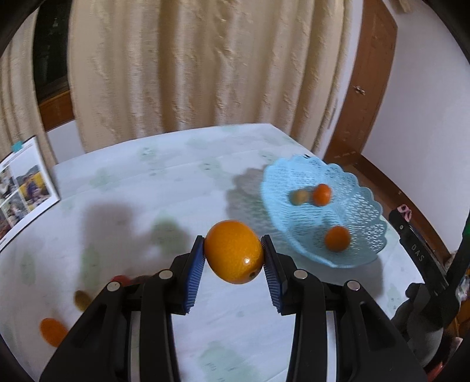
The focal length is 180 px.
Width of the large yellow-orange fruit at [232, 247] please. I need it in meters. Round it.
0.03 meters or so.
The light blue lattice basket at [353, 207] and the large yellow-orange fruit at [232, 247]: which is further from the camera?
Probably the light blue lattice basket.
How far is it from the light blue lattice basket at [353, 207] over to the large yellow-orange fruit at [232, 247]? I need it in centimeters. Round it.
28 centimeters or so.
